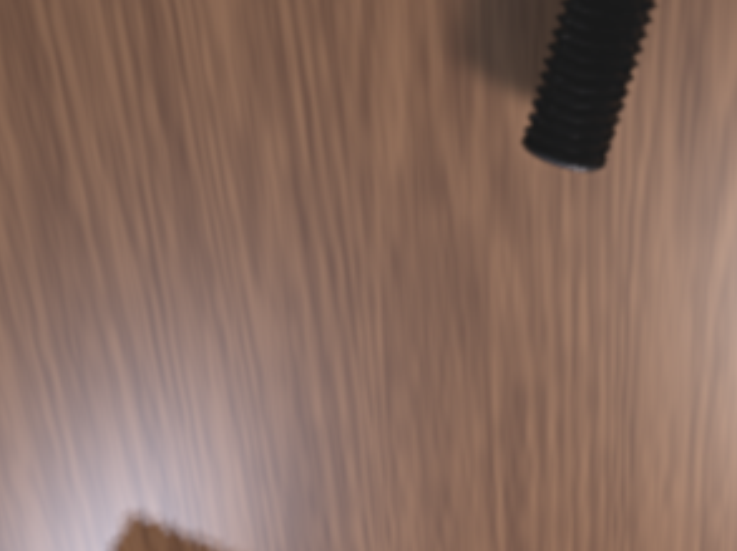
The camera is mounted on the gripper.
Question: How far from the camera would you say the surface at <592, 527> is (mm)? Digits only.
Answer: 289

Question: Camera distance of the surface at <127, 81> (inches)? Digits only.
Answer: 9.7

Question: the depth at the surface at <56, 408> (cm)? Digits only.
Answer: 28.9

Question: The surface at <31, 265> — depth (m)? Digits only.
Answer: 0.271

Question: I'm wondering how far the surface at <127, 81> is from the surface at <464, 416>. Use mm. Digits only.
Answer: 119

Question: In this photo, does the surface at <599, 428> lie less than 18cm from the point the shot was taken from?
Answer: no

